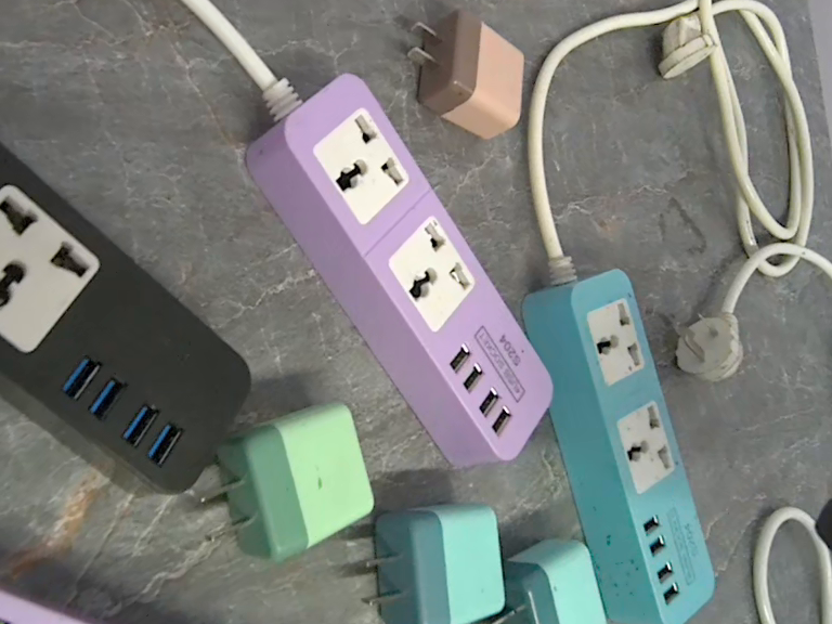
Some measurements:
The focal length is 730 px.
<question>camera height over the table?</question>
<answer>approx. 25.1 cm</answer>
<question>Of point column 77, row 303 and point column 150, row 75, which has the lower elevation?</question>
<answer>point column 150, row 75</answer>
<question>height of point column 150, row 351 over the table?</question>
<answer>approx. 3.1 cm</answer>
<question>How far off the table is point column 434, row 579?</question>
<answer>approx. 2.8 cm</answer>
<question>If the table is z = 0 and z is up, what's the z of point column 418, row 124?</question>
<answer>approx. 0.0 cm</answer>
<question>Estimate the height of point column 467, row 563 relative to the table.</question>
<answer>approx. 2.7 cm</answer>
